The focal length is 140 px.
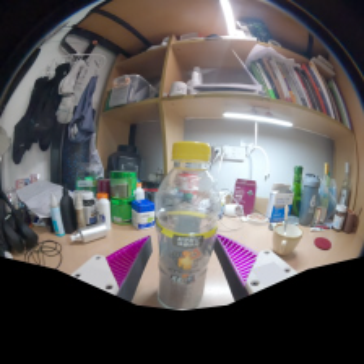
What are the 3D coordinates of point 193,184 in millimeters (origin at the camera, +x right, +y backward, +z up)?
(10, -123, -3)

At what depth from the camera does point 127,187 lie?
0.432m

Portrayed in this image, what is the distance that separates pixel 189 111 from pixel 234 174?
0.438 m

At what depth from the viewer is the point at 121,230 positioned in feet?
1.309

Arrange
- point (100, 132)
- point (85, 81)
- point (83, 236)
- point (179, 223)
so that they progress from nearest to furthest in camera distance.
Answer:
point (179, 223) → point (83, 236) → point (85, 81) → point (100, 132)

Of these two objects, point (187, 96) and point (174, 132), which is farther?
point (174, 132)

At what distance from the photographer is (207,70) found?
65.9 centimetres

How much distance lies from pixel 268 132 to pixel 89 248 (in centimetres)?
97.5

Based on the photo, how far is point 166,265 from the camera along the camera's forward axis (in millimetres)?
131

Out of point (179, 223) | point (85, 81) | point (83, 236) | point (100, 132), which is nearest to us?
point (179, 223)

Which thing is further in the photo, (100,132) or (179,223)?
(100,132)

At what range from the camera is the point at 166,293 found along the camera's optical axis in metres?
0.133

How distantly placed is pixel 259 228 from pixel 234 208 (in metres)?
0.156

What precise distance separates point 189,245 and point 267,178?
0.509m

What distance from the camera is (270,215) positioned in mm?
498

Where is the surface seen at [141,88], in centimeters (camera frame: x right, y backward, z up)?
(-19.8, -56.3, 45.1)

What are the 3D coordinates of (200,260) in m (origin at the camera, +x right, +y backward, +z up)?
(0.018, -0.126, -0.080)

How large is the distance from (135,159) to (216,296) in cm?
63.4

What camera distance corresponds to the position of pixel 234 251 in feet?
0.344

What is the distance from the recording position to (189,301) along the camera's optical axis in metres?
0.129

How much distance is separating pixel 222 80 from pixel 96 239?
0.958m

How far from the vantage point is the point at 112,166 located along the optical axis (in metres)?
0.638
